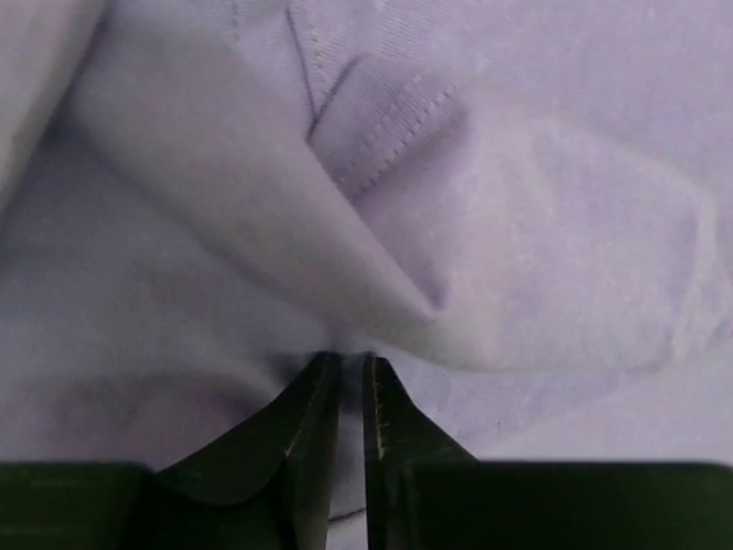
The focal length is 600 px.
**Question:** Guess how far pixel (566, 137) is from the lens. No need to be exact.
**Answer:** about 5 inches

**Question:** Is the camera closer to pixel (685, 406) than to pixel (166, 99)?
**Answer:** no

**Question:** What's the length of the vector from pixel (566, 137) to pixel (685, 406)? No need to be exact.
**Answer:** about 4 inches

**Question:** Work out how far pixel (171, 25) is from the camera's viewpoint. No need to be exact.
**Answer:** about 4 inches

